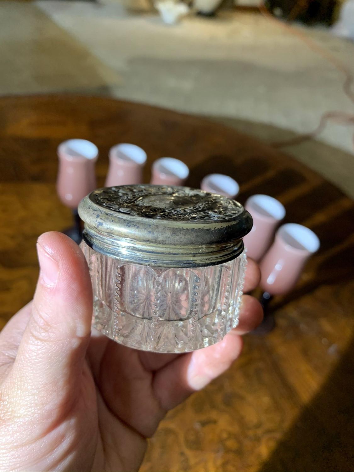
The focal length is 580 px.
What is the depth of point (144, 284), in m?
0.28
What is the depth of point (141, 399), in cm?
34.7
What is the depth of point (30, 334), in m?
0.26
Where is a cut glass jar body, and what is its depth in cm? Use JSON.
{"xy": [164, 302], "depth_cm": 28.5}
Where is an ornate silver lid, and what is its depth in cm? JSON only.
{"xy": [165, 224], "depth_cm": 24.7}
